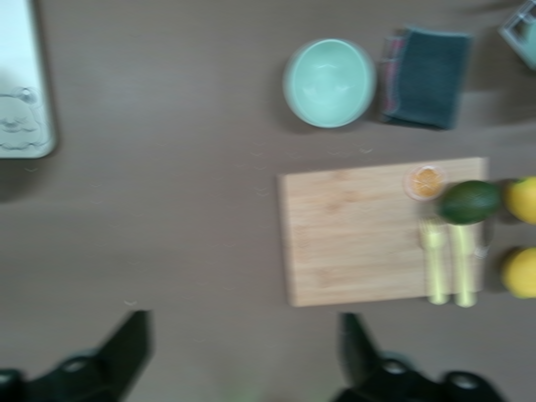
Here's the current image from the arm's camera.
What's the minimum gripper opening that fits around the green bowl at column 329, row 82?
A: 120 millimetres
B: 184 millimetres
A
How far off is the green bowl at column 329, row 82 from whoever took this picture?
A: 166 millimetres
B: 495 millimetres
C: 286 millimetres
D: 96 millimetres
B
